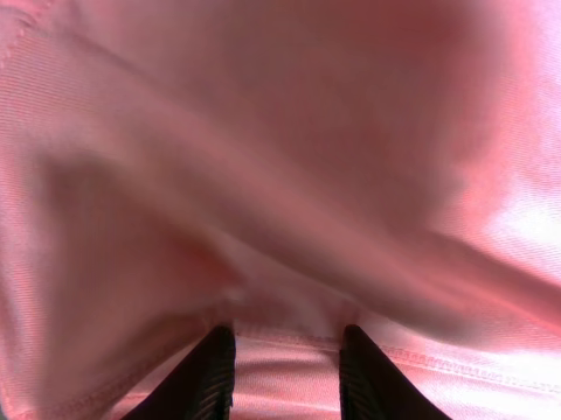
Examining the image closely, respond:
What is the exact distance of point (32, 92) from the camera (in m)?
0.082

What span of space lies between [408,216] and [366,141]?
0.021 metres

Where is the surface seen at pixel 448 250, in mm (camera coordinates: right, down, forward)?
(40, 10, 91)

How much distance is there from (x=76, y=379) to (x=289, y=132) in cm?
7.9

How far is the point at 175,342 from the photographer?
0.094 m

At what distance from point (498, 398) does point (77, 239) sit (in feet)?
0.369

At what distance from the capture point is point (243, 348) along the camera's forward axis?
3.67 inches

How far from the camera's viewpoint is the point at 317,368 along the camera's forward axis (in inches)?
3.73

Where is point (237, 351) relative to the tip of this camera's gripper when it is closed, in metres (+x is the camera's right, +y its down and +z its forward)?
(-0.010, 0.002, 0.002)

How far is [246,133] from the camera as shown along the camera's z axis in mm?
86

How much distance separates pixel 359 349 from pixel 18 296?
3.14 inches

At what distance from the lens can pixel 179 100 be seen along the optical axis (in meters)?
0.084

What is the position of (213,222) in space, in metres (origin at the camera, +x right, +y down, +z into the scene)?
(-0.016, 0.003, 0.090)

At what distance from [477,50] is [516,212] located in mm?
40

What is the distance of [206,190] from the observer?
0.087 metres

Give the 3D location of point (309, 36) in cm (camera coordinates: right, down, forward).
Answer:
(0.6, -3.8, 8.2)

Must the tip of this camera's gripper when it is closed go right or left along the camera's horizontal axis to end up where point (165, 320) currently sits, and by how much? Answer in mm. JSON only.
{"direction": "left", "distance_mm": 27}

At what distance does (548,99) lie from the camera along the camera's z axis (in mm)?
87

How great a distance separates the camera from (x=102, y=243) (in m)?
0.090

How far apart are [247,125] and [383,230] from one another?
0.041m

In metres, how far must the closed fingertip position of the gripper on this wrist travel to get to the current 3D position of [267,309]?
0.010
